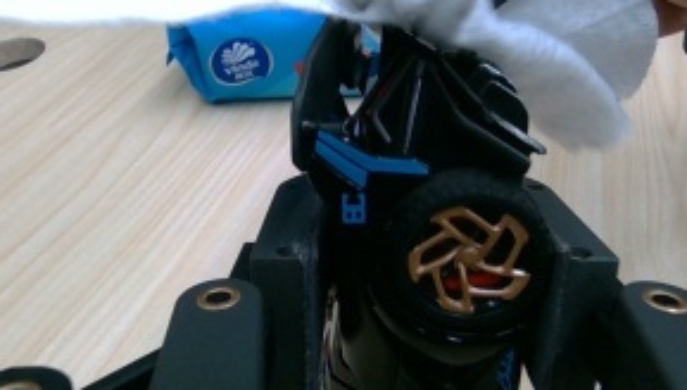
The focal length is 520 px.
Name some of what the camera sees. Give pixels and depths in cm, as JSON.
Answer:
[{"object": "gold-spoked wheel", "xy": [440, 250], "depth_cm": 7.6}]

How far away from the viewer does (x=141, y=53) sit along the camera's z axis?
0.374 metres

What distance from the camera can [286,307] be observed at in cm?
7.5

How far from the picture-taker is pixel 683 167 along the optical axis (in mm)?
269

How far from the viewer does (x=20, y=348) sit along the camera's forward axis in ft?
0.699

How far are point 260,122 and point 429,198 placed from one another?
9.76 inches

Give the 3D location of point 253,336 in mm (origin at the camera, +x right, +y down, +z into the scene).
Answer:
(-11, 17, 62)

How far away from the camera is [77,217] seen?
0.263 meters

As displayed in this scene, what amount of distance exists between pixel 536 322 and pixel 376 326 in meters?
0.024

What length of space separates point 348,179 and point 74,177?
0.251m

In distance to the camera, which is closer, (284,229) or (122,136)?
(284,229)

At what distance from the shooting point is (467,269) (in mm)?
77

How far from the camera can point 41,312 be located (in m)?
0.224

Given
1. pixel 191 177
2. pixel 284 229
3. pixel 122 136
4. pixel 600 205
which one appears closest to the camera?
pixel 284 229

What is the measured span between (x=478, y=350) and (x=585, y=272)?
0.78 inches

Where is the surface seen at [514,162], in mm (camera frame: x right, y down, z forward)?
(26, -5, 77)

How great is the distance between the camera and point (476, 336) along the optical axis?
0.253 feet

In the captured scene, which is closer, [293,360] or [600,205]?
[293,360]
